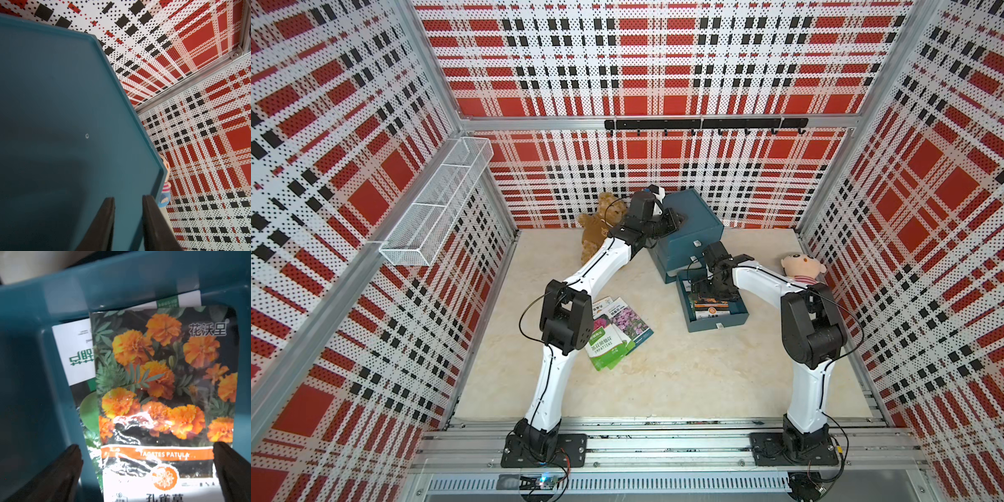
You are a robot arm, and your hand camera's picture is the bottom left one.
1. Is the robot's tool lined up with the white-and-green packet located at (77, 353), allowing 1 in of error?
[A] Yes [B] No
B
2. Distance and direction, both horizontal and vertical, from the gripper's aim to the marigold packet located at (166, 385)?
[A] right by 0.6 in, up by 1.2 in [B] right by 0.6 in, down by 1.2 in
A
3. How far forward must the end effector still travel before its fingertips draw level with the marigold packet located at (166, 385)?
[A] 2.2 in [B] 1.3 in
B
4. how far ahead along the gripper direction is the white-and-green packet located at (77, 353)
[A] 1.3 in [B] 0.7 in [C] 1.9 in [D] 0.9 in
C
